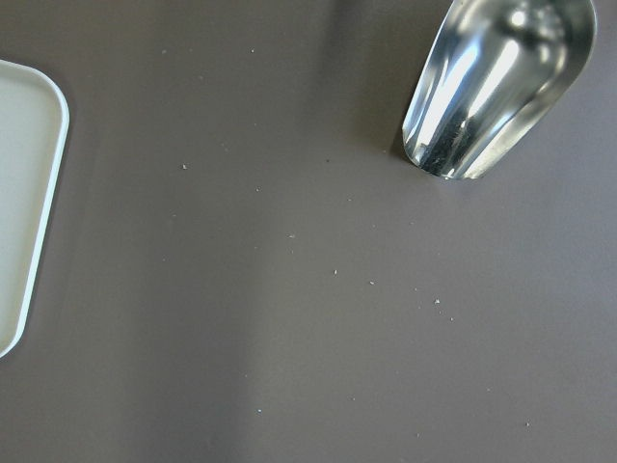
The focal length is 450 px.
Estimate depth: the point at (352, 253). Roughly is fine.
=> The depth is 34 centimetres.
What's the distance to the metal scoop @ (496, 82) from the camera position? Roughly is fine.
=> The metal scoop @ (496, 82) sits about 30 centimetres away.
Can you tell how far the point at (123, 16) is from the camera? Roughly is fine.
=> Depth: 32 centimetres.
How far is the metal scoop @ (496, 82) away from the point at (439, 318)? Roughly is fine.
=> Around 17 centimetres.
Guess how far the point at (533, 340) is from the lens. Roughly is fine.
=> It's 34 centimetres away.
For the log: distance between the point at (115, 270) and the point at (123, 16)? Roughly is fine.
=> That's roughly 19 centimetres.
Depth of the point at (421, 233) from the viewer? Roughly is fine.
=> The camera is 34 centimetres from the point at (421, 233).
